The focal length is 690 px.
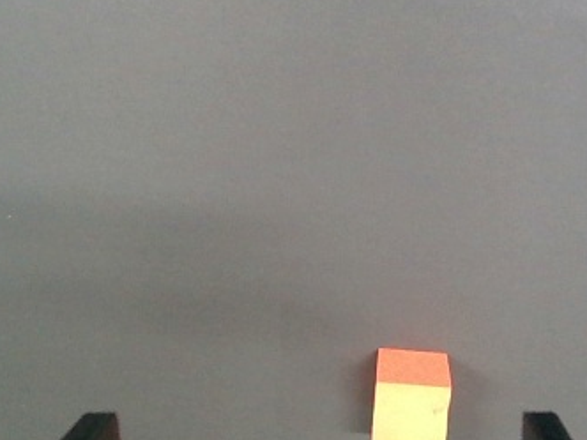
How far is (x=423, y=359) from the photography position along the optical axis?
585 mm

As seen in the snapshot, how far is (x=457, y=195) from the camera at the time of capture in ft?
1.829

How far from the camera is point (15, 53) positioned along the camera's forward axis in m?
0.583

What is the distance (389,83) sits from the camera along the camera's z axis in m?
0.542

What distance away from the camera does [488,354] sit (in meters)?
0.590

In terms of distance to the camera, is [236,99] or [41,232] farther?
[41,232]

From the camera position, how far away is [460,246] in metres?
0.568

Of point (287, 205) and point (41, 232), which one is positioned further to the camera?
point (41, 232)

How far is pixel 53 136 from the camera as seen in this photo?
1.959ft

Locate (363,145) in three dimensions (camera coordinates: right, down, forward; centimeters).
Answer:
(5.8, -6.1, 55.9)

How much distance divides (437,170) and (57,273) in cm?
34.7

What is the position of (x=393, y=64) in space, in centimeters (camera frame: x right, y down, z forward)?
(8.0, -12.4, 53.8)

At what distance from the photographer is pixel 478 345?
589mm

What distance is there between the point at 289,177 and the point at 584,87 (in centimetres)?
24.9

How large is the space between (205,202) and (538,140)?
0.923 ft

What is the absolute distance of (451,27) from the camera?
52.4 centimetres

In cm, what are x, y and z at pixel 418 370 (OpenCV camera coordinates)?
(10.4, 12.5, 56.9)

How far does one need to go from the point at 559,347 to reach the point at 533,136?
0.611 ft

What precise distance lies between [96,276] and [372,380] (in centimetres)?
26.2

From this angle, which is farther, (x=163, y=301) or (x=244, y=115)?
(x=163, y=301)

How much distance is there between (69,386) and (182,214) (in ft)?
0.667
